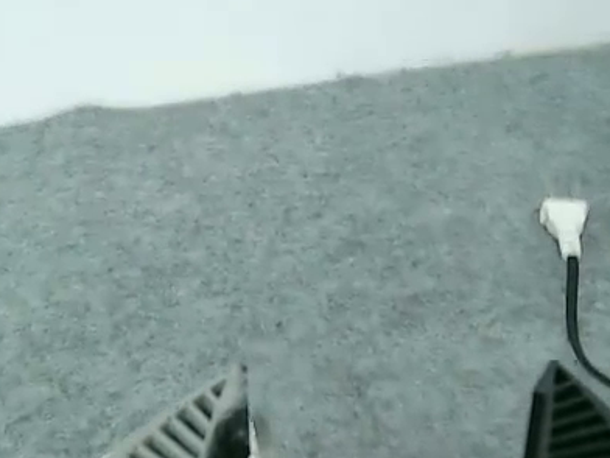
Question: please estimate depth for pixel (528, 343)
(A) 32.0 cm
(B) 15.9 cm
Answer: (A) 32.0 cm

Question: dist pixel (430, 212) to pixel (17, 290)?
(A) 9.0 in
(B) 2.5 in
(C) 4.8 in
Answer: (A) 9.0 in

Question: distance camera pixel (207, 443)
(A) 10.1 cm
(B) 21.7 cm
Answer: (A) 10.1 cm

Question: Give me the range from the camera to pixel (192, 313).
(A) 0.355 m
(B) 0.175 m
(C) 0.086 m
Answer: (A) 0.355 m

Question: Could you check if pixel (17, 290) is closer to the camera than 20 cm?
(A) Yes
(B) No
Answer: (B) No

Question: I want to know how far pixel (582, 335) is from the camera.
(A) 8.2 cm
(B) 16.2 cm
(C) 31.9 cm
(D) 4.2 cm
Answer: (C) 31.9 cm

